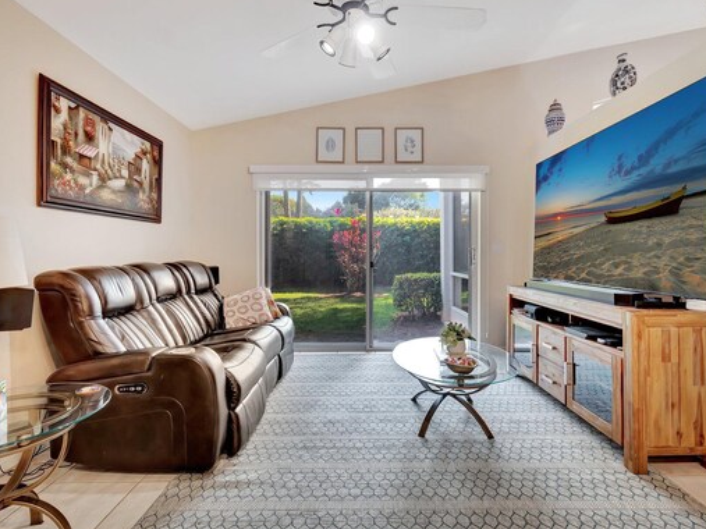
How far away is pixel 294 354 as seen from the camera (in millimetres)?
4004

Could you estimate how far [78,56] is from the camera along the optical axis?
2484mm

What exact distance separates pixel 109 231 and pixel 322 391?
2.07 meters

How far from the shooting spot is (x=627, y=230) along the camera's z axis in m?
2.22

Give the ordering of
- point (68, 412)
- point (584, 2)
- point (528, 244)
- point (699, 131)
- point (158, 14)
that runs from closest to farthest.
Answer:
point (68, 412)
point (699, 131)
point (158, 14)
point (584, 2)
point (528, 244)

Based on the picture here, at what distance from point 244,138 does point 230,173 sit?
0.42m

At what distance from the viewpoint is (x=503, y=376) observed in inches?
83.6

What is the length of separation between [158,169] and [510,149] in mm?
3604

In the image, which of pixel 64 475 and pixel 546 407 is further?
pixel 546 407

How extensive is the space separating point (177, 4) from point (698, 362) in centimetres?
353

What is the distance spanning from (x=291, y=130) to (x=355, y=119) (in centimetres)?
72

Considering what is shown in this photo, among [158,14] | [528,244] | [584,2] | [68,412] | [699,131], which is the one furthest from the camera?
[528,244]

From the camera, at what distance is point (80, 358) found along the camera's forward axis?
1.97 meters

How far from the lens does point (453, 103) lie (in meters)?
3.97

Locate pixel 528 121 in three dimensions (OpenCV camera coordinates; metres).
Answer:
(1.92, -1.56, 3.89)

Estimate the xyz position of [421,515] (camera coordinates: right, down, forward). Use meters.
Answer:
(0.30, 1.08, 1.57)

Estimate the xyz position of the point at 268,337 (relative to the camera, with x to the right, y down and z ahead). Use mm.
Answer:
(-646, 558, 2816)

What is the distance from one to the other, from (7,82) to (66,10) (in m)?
0.55

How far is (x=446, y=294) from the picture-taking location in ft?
13.8

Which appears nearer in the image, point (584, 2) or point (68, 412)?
point (68, 412)

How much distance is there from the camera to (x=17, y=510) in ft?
5.48

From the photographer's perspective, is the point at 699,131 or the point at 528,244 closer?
the point at 699,131

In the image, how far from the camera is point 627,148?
7.32 ft
